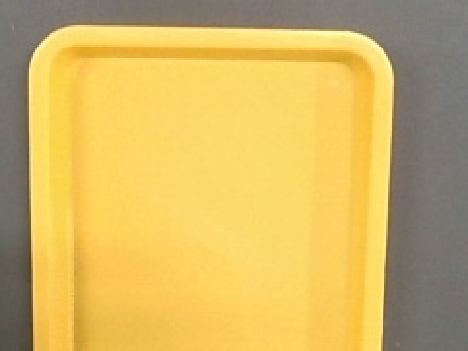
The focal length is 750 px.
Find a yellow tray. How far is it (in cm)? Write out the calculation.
Location: (210, 163)
Endpoints: (33, 239), (384, 248)
Span in pixels = sqrt((384 - 33)**2 + (248 - 239)**2) = 351 px
Real span ~ 26.4 cm
Distance = focal length * real span / span in pixels = 750 * 26.4 / 351 = 56.4 cm
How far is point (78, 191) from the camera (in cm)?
58.7
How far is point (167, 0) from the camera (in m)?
0.57
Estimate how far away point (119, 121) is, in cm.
57.8
